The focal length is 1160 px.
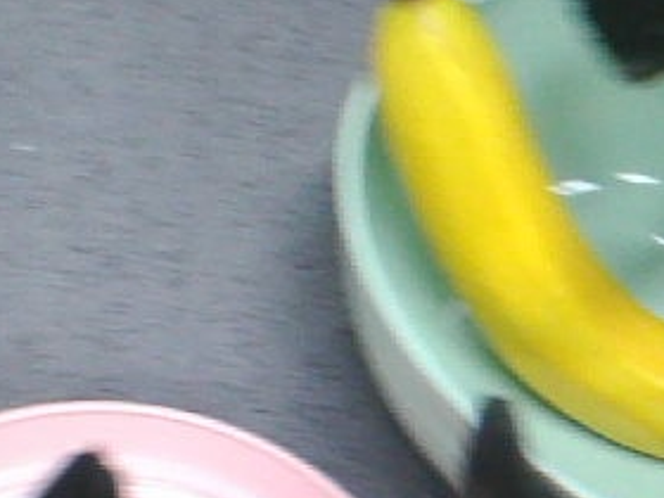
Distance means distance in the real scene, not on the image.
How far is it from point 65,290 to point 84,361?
2.9 cm

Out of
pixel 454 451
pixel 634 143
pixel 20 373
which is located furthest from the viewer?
pixel 634 143

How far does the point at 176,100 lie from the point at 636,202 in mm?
176

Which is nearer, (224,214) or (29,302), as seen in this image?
(29,302)

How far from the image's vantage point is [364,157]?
33.2cm

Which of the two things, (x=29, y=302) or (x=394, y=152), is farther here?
(x=29, y=302)

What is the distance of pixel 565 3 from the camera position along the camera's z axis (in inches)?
15.06

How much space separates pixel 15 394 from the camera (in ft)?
1.19

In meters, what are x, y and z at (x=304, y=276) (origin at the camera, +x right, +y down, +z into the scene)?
(-0.010, 0.010, 0.406)

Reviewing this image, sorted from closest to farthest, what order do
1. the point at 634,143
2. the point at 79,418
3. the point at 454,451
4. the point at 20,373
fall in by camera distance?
1. the point at 454,451
2. the point at 79,418
3. the point at 20,373
4. the point at 634,143

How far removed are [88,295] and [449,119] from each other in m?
0.14

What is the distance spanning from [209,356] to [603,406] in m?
0.13

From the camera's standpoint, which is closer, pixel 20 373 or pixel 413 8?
pixel 413 8

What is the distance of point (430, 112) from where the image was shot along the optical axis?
32.1 centimetres

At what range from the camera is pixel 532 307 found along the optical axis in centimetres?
34.3

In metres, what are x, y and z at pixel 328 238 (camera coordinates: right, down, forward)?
(-0.001, -0.004, 0.418)

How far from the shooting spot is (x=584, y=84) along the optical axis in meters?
0.40

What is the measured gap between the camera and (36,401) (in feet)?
1.19

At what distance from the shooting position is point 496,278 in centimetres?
34.0

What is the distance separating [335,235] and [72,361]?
106 mm

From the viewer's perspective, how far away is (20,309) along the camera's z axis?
38.1 cm

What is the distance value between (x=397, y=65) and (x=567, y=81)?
102 millimetres

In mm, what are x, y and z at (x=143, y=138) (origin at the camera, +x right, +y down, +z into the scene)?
(-70, -41, 434)
